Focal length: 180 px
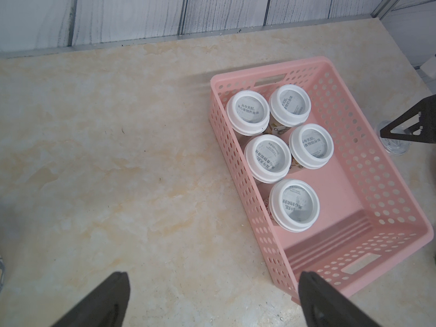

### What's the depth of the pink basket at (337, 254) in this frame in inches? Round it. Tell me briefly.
I'd estimate 13 inches.

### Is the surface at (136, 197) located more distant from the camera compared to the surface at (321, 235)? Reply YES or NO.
NO

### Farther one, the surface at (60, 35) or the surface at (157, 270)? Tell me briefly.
That's the surface at (60, 35).

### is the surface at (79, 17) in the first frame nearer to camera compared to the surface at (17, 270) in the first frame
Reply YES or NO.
NO

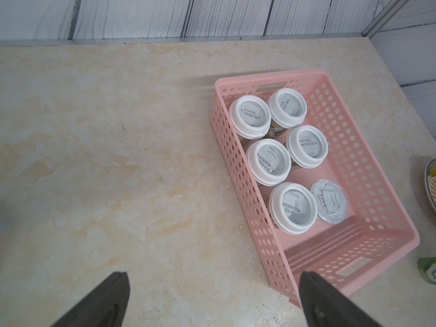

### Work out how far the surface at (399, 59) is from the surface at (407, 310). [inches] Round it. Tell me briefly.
~27 inches

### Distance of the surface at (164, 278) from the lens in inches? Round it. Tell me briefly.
Close to 10 inches.

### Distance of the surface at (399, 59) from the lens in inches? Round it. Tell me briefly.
25 inches, roughly.

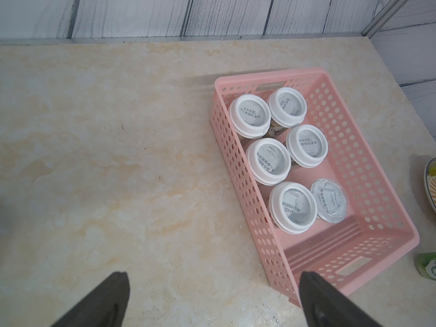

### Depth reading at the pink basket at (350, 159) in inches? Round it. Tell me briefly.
Close to 14 inches.

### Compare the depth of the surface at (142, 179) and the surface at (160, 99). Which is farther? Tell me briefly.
The surface at (160, 99) lies farther out.

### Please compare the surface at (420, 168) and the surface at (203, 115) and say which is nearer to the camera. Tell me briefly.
The surface at (203, 115) is closer.

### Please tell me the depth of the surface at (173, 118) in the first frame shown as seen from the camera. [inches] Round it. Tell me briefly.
That's 14 inches.

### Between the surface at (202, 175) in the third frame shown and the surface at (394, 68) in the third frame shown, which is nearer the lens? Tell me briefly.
That would be the surface at (202, 175) in the third frame shown.

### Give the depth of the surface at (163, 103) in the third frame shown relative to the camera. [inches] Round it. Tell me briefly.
Close to 14 inches.

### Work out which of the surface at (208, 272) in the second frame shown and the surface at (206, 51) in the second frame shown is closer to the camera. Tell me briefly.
The nearer one is the surface at (208, 272) in the second frame shown.

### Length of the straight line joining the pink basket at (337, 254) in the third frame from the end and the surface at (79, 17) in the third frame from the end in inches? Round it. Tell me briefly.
Roughly 24 inches in a straight line.

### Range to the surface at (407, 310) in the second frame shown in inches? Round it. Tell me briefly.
I'd say 14 inches.

